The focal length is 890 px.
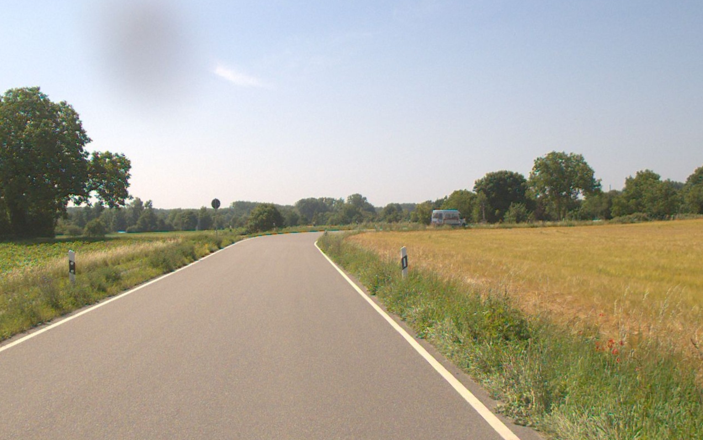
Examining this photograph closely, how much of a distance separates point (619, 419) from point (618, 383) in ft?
2.22

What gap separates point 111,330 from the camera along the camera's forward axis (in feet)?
43.3

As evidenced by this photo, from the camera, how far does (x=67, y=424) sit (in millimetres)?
6976

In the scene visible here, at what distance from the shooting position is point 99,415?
7.25 meters

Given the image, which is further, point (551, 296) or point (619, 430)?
point (551, 296)

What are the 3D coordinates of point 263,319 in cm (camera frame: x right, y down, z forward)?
(-144, 155, 1452)

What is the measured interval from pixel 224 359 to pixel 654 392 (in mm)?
5342

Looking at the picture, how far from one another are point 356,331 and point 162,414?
6.05 meters

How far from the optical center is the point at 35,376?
9267 millimetres

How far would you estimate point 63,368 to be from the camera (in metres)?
9.68

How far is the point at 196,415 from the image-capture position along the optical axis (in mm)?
7163

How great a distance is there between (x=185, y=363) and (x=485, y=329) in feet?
11.0

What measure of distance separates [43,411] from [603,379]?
15.7 feet

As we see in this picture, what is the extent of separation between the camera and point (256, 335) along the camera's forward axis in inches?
488

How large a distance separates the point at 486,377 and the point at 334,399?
1934 mm

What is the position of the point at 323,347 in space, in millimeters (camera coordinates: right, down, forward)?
(-345, 1530, 11172)

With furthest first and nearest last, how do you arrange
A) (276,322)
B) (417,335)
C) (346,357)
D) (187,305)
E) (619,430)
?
(187,305) > (276,322) > (417,335) > (346,357) > (619,430)

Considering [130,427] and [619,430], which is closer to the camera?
[619,430]

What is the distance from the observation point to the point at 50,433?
663cm

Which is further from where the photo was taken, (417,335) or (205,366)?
(417,335)

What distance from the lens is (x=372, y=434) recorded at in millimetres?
6595

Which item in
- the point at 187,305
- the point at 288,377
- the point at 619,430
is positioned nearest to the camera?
the point at 619,430

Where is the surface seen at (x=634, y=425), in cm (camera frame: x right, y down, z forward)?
(191, 132, 612)
